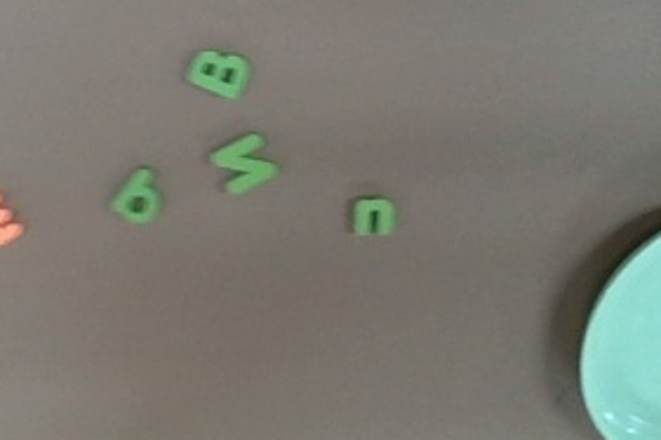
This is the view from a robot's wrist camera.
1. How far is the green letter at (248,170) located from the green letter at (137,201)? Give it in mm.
71 millimetres
